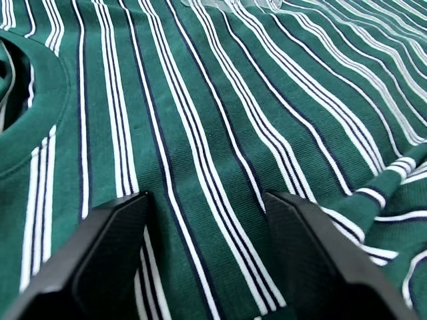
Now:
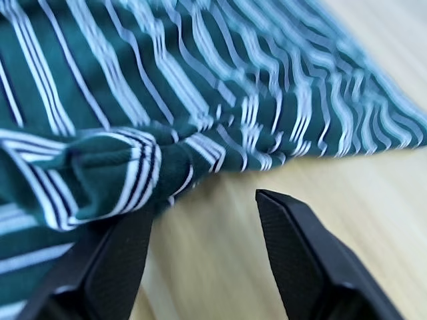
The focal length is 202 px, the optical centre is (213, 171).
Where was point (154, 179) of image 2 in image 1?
moved
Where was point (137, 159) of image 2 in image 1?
moved
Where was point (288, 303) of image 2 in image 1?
on the gripper
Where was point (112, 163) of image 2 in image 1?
moved
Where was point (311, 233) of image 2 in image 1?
on the gripper
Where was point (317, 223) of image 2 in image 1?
on the gripper
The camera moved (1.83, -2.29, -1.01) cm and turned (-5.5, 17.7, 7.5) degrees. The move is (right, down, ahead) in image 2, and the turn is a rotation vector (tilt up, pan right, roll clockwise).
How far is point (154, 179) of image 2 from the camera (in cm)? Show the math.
Same point in image 1: it moved, so can't triangulate
Depth ≈ 7.1 cm
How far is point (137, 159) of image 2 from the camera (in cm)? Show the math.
Same point in image 1: it moved, so can't triangulate
Depth ≈ 6.8 cm
